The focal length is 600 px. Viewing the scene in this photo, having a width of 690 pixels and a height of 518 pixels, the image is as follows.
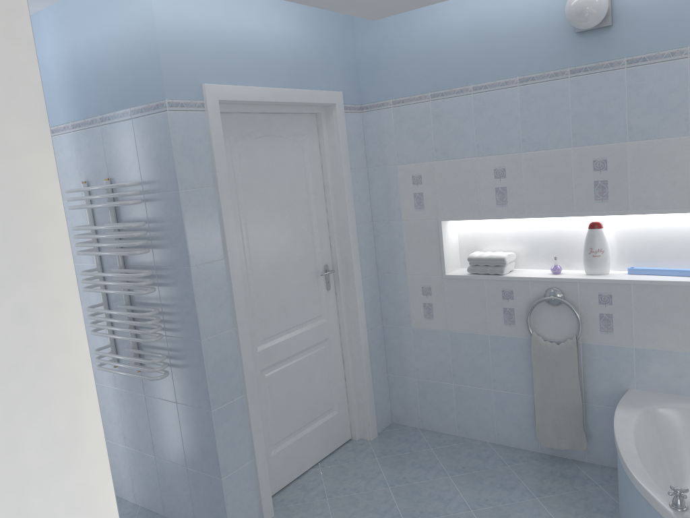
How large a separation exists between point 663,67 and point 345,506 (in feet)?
8.40

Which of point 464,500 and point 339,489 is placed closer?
point 464,500

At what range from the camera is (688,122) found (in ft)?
8.66

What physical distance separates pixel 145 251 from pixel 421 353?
1.83 m

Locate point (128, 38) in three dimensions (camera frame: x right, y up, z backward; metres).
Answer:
(-0.93, 0.95, -2.57)

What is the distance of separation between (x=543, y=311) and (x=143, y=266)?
2.05 meters

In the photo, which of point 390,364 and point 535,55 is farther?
point 390,364

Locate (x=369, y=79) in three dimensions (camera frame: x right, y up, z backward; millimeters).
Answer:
(146, 1065, -3556)

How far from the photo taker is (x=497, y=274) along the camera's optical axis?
3.36 metres

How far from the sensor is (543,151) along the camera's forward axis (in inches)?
119

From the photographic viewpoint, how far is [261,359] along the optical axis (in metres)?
3.11

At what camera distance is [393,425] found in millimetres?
3899

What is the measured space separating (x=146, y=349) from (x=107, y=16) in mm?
1536

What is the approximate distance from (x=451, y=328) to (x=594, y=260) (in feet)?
2.95

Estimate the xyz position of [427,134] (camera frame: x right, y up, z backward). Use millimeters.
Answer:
(469, 706, -3396)

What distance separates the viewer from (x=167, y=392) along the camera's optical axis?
2889mm

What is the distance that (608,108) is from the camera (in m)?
2.82

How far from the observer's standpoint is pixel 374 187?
367cm

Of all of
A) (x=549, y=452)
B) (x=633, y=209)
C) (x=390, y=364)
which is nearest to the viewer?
(x=633, y=209)

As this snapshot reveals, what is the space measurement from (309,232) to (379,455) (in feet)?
4.51

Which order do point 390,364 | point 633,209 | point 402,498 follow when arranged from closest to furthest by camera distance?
point 633,209
point 402,498
point 390,364

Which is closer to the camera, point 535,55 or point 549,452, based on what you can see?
point 535,55

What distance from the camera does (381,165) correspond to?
362 cm
